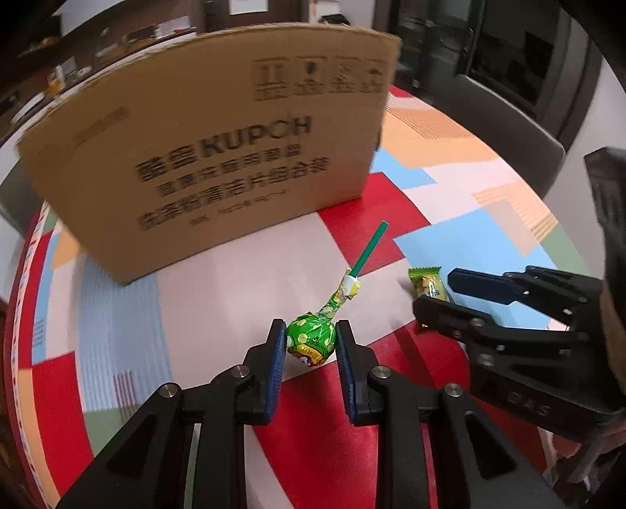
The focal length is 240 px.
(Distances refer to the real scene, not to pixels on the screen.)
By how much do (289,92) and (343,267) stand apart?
124 millimetres

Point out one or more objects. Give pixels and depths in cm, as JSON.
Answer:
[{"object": "large cardboard box", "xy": [219, 157], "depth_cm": 11.9}, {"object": "green-wrapped lollipop", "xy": [311, 341], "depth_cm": 10.8}, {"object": "packet", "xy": [429, 283], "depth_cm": 15.6}]

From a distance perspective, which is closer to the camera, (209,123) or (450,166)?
(209,123)

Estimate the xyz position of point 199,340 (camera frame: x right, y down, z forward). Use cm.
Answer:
(-7.4, 4.9, 14.4)

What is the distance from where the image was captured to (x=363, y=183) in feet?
0.655

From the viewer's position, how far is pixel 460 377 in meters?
0.133

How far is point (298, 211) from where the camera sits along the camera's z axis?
193 millimetres

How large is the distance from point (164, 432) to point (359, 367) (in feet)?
0.232

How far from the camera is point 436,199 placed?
0.747 feet

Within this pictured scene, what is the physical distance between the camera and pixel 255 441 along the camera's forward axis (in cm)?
11.3

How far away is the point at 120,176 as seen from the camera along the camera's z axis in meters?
0.092

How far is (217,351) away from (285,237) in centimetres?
10.1

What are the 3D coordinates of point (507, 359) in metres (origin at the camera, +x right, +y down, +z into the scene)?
(0.080, 0.038, 0.068)

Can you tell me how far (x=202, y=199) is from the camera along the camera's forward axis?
137 mm

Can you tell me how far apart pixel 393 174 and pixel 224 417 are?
0.266 metres

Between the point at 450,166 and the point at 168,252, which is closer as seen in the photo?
the point at 168,252

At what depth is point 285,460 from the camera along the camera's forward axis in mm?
107

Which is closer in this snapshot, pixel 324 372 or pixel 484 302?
pixel 324 372
